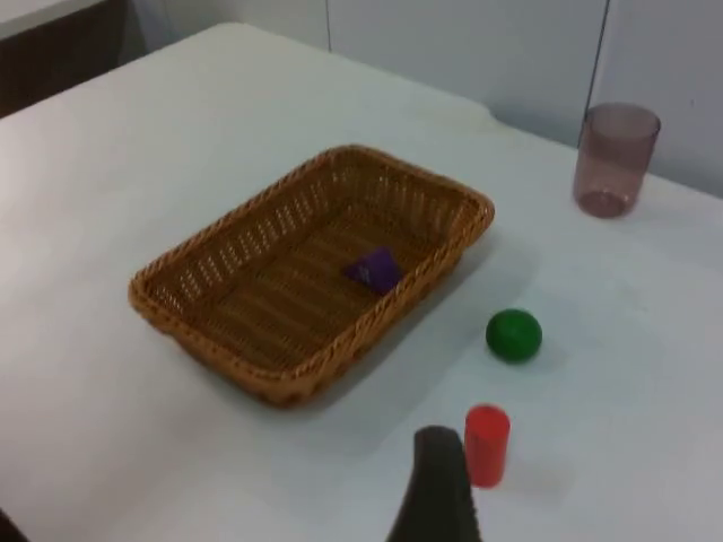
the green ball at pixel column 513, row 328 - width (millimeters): 43
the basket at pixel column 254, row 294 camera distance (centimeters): 62.9
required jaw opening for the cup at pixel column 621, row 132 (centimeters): 6.6
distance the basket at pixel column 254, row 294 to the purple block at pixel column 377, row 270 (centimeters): 11.5
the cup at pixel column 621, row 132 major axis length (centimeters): 11.2
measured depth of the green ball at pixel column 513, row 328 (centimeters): 54.3
